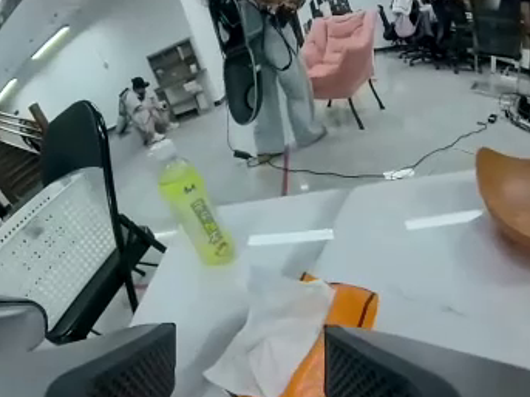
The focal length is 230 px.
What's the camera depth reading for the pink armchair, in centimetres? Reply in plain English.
Roughly 140 cm.

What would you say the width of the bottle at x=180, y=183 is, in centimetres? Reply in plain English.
Something like 5 cm.

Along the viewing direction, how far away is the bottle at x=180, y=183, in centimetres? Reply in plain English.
The camera is 30 cm from the bottle at x=180, y=183.

